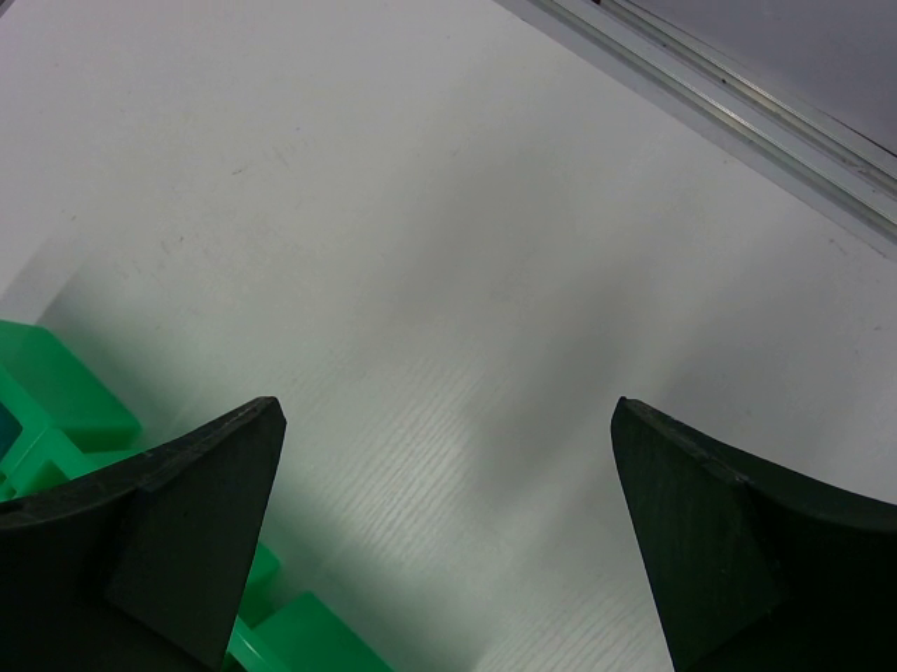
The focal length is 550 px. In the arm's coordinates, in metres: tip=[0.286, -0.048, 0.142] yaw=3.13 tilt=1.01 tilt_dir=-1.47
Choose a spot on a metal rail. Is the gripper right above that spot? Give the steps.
Metal rail: at (729, 126)
Where the gripper would land: (499, 412)
Error right in the image ≈ 0.134 m
Error up in the image ≈ 0.162 m
Image right, in the arm's axes = (cos(yaw), sin(yaw)) = (cos(3.13), sin(3.13)) = (-1.000, 0.012)
Image up, in the arm's axes = (-sin(yaw), cos(yaw)) = (-0.012, -1.000)
Move = error right × image right + error up × image up = 0.134 × (-1.000, 0.012) + 0.162 × (-0.012, -1.000) = (-0.136, -0.160) m
New position = tip + move = (0.286, -0.048) + (-0.136, -0.160) = (0.150, -0.208) m
Length of the move = √((-0.136)² + (-0.160)²) = 0.210 m
Lined up (within 0.02 m)? 0.210 ≥ 0.02, so no
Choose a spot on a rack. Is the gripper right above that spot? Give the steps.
Rack: at (56, 406)
Where the gripper would land: (499, 412)
Error right in the image ≈ -0.218 m
Error up in the image ≈ 0.004 m
Image right, in the arm's axes = (cos(yaw), sin(yaw)) = (cos(3.13), sin(3.13)) = (-1.000, 0.012)
Image up, in the arm's axes = (-sin(yaw), cos(yaw)) = (-0.012, -1.000)
Move = error right × image right + error up × image up = -0.218 × (-1.000, 0.012) + 0.004 × (-0.012, -1.000) = (0.218, -0.007) m
New position = tip + move = (0.286, -0.048) + (0.218, -0.007) = (0.504, -0.055) m
Length of the move = √(0.218² + (-0.007)²) = 0.218 m
Lined up (within 0.02 m)? 0.218 ≥ 0.02, so no
